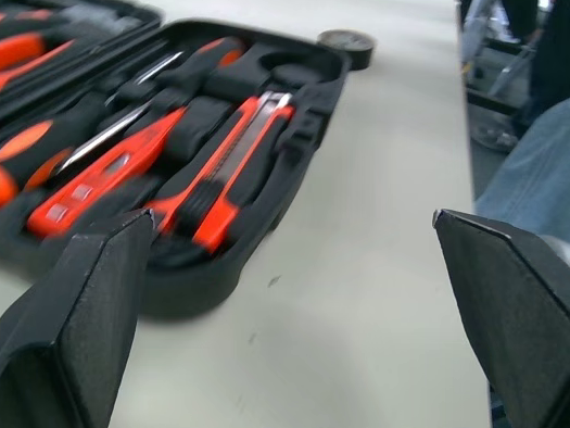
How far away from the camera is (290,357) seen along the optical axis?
0.148 m

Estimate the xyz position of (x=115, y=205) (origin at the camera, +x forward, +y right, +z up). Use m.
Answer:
(0.165, -0.067, 0.003)

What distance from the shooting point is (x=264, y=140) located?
0.698ft

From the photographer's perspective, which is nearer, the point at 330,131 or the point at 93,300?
the point at 93,300

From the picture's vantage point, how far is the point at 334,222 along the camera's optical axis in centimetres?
20.6

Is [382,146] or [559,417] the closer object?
[559,417]

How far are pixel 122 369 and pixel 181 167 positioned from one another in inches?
5.46

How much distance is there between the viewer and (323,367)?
146 millimetres

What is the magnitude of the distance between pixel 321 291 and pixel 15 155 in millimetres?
140

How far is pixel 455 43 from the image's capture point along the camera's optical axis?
0.439 m

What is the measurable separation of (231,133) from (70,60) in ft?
0.373

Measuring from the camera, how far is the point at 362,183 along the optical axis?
0.234 m

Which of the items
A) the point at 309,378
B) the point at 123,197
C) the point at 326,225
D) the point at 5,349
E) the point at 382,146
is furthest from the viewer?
the point at 382,146

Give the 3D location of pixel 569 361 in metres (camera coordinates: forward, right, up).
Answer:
(0.063, 0.040, -0.021)

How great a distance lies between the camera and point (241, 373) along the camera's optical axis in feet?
0.462

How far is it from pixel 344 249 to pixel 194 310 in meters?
0.073

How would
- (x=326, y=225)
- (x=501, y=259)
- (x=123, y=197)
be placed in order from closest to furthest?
(x=501, y=259) → (x=123, y=197) → (x=326, y=225)

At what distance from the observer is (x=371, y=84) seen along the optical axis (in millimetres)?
337

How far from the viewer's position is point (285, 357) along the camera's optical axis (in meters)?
0.147

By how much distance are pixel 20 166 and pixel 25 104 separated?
4.5 cm

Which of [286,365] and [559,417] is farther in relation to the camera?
[286,365]

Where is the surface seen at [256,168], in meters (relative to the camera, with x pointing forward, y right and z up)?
(0.193, -0.013, 0.020)

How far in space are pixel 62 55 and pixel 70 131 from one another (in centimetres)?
7.4
